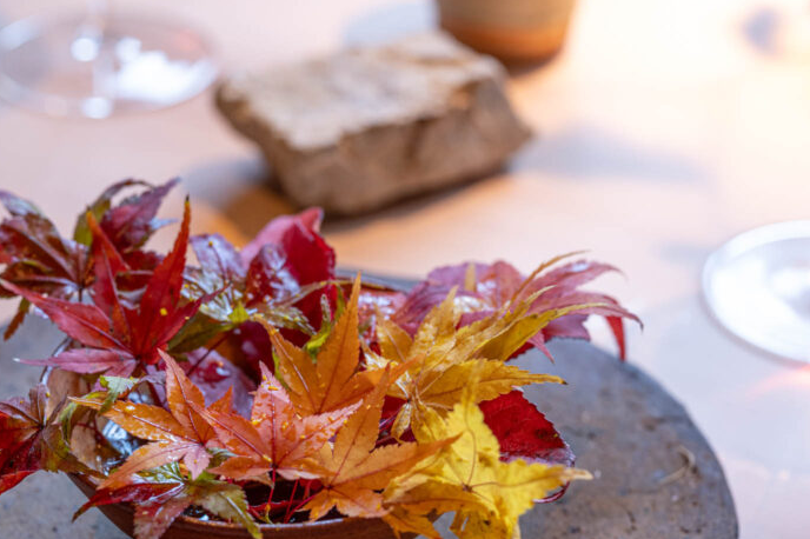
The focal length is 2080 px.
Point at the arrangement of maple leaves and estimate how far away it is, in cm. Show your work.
Position in the image: (273, 379)
Opposite edges: (8, 335), (621, 345)
Size in pixels = √((621 − 8)² + (345 − 335)²) = 613 px
True size ≈ 14.7 cm
Depth = focal length × true size ÷ size in pixels = 2080 × 14.7 ÷ 613 = 49.9 cm
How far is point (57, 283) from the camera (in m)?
0.53
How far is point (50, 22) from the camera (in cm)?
85.8
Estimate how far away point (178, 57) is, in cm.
83.5
